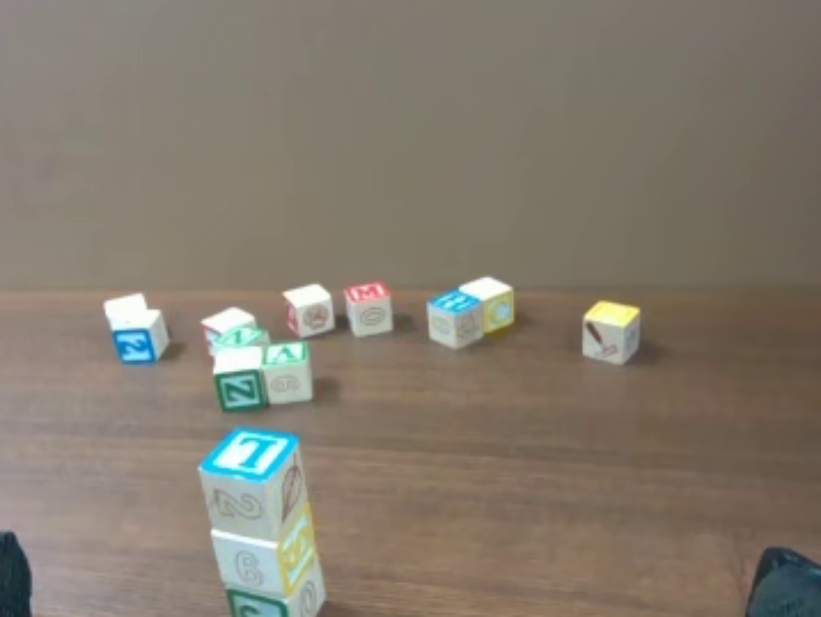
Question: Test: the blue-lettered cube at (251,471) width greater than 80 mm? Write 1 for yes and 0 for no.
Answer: 0

